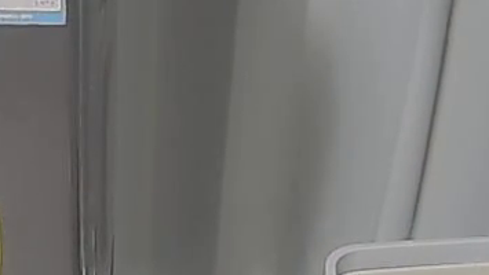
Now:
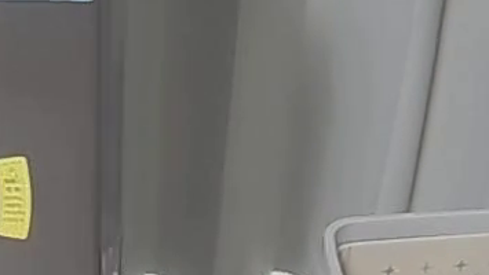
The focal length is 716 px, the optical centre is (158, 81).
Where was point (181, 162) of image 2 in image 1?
[176, 179]
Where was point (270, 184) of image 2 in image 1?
[269, 201]
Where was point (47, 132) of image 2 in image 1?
[17, 170]
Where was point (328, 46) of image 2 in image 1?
[330, 57]
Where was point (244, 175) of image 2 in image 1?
[242, 192]
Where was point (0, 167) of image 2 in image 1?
out of view
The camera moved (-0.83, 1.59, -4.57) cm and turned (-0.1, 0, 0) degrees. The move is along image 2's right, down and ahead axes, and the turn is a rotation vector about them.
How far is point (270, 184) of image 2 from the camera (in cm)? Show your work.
In image 1: (269, 201)
Lens distortion: small
Corrected for the turn = (269, 201) rotated by (0.1, 0, 0) degrees = (269, 200)
Shift in y = 200 − 184 = 16 px
Pixels from centre = 200 − 81 = 119 px
Depth = (focal length × move down − pixels from centre × move ahead) / shift = (716 × 1.59 − 119 × (-4.57)) / 16 = (1138.44 − (-543.83)) / 16 = 1682.27 / 16 = 105.1 cm
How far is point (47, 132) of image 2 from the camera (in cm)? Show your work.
In image 1: (17, 170)
Lens distortion: small
Corrected for the turn = (17, 170) rotated by (0.1, 0, 0) degrees = (17, 169)
Shift in y = 169 − 132 = 37 px
Pixels from centre = 169 − 81 = 88 px
Depth = (focal length × move down − pixels from centre × move ahead) / shift = (716 × 1.59 − 88 × (-4.57)) / 37 = (1138.44 − (-402.16)) / 37 = 1540.6 / 37 = 41.6 cm
